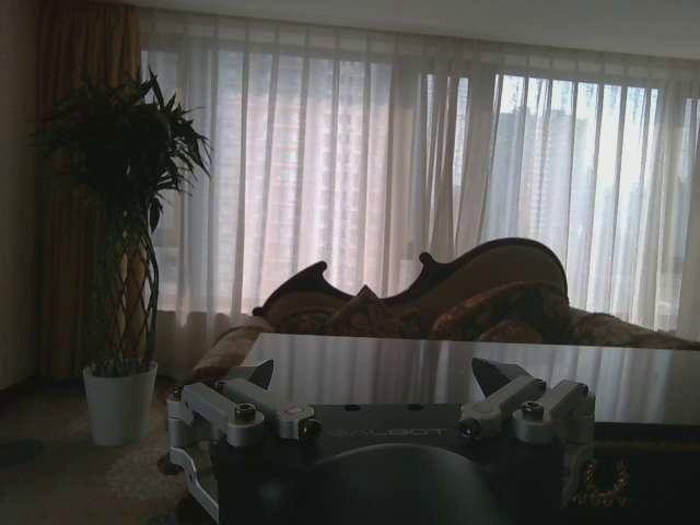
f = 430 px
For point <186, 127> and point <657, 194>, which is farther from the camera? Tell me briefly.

I think point <657, 194>.

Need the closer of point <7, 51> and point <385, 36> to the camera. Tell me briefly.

Pretty sure it's point <7, 51>.

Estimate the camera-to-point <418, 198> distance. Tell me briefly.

Roughly 2.88 m from the viewpoint.

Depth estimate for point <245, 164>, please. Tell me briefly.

2.78 m.

